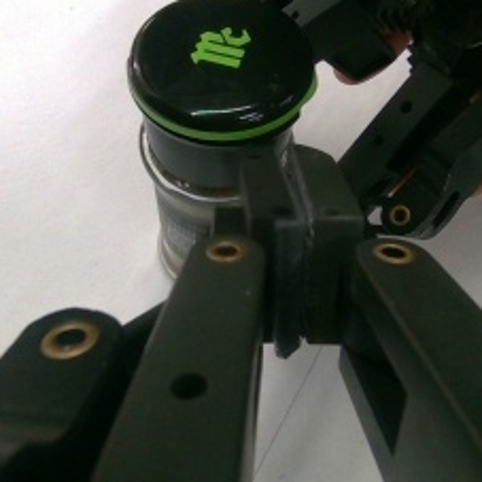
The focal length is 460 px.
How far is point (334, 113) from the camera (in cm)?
23.6
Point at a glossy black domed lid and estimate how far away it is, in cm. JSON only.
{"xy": [219, 62], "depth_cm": 9.9}
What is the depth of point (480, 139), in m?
0.103
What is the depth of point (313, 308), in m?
0.092
